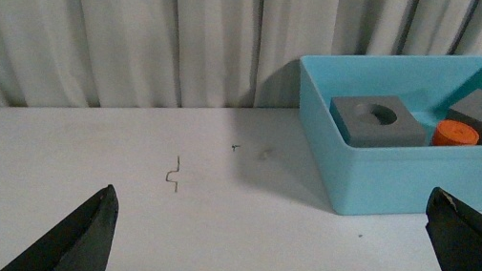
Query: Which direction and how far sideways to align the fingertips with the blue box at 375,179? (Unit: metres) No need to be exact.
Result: For the blue box at 375,179: 0.15 m right.
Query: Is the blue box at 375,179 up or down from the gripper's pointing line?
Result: You'd move down.
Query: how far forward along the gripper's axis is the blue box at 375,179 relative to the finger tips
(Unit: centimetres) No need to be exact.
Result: 24 cm from the fingertips.
